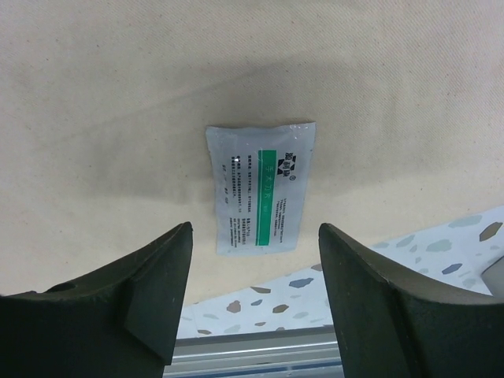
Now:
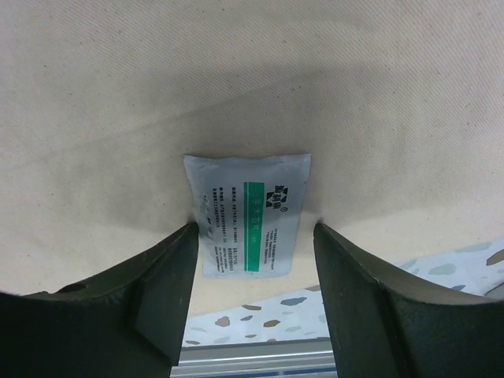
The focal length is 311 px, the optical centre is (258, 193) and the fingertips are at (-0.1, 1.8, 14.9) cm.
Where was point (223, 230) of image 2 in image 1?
[238, 199]
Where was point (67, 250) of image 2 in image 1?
[96, 224]
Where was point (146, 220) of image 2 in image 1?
[170, 193]
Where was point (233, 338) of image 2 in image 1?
[243, 326]
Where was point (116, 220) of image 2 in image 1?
[143, 193]
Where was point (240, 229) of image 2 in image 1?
[254, 198]
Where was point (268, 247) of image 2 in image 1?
[277, 218]
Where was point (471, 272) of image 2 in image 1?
[466, 248]
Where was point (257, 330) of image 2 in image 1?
[266, 317]
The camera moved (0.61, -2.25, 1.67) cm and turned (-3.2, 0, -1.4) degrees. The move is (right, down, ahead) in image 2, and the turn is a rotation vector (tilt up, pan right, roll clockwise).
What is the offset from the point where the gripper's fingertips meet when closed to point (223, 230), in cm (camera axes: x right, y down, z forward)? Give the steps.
Match in image 1: (238, 199)
Lens distortion: small
Corrected for the turn = (238, 199) rotated by (3.2, 0, 1.4) degrees = (238, 181)
Disparity in y = 181 - 230 = -49 px
Pixels from centre = 181 - 193 = -12 px
Depth = (focal length * move down - pixels from centre * move ahead) / disparity = (311 * (-2.25) - (-12) * 1.67) / (-49) = (-699.75 - (-20.04)) / (-49) = -679.71 / (-49) = 13.9 cm
Right of the camera = (x - centre x) * depth / focal length = (223 - 258) * 13.9 / 311 = -1.6 cm
Down from the camera = (y - centre y) * depth / focal length = (230 - 193) * 13.9 / 311 = 1.7 cm
Offset = (right, down, depth) - fingertips = (-1.6, 1.7, 13.9) - (-0.1, 1.8, 14.9) = (-1.5, -0.1, -1.0) cm
Between the fingers? yes
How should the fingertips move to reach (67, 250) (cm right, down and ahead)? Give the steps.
Match in image 1: (96, 224)
Lens distortion: small
Corrected for the turn = (96, 224) rotated by (3.2, 0, 1.4) degrees = (96, 203)
Disparity in y = 203 - 250 = -47 px
Pixels from centre = 203 - 193 = 10 px
Depth = (focal length * move down - pixels from centre * move ahead) / disparity = (311 * (-2.25) - 10 * 1.67) / (-47) = (-699.75 - 16.7) / (-47) = -716.45 / (-47) = 15.2 cm
Right of the camera = (x - centre x) * depth / focal length = (67 - 258) * 15.2 / 311 = -9.3 cm
Down from the camera = (y - centre y) * depth / focal length = (250 - 193) * 15.2 / 311 = 2.8 cm
Offset = (right, down, depth) - fingertips = (-9.3, 2.8, 15.2) - (-0.1, 1.8, 14.9) = (-9.2, 1.0, 0.3) cm
Between the fingers? no
